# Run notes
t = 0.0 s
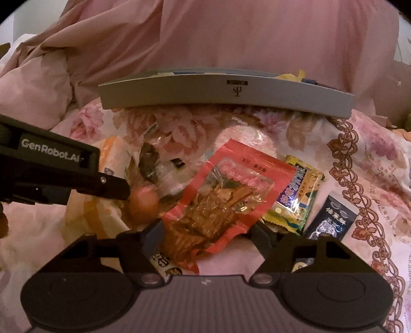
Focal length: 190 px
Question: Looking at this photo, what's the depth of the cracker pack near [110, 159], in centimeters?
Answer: ~16.0 centimetres.

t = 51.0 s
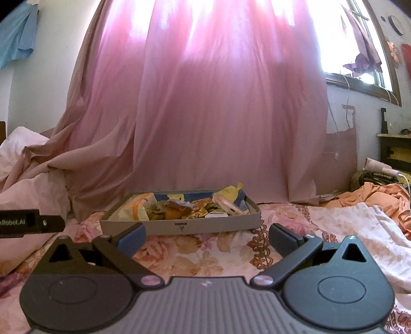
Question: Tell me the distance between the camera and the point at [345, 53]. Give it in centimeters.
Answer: ~70.3 centimetres.

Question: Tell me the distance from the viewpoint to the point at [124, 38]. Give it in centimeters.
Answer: ~60.6 centimetres.

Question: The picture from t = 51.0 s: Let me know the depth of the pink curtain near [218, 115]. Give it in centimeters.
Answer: ~63.2 centimetres.

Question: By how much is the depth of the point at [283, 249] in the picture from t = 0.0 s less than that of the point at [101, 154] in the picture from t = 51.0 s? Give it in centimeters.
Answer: 43.1 centimetres.

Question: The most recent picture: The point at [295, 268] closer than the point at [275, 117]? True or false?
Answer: True.

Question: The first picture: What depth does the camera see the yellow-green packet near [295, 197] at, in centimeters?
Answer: ~18.1 centimetres.

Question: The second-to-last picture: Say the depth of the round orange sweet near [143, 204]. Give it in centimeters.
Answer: ~15.9 centimetres.

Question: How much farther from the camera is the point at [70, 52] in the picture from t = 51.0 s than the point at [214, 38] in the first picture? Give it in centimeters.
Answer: 34.5 centimetres.

